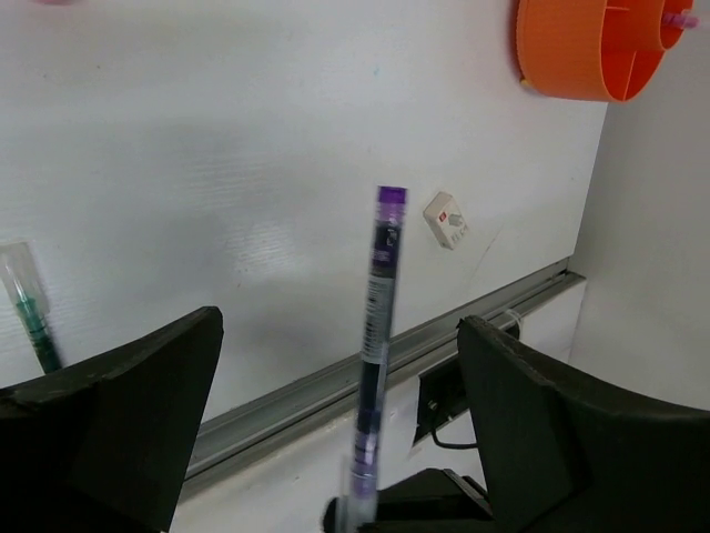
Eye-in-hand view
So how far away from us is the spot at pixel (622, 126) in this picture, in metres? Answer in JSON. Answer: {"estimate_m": 0.627}
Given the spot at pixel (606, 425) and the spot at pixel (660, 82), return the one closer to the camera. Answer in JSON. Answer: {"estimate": "spot at pixel (606, 425)"}
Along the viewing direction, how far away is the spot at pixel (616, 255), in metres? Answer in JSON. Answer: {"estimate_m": 0.681}
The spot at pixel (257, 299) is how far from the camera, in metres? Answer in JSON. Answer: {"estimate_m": 0.340}
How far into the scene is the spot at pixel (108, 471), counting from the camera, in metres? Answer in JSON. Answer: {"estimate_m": 0.083}
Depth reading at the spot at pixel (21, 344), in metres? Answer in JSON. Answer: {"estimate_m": 0.248}
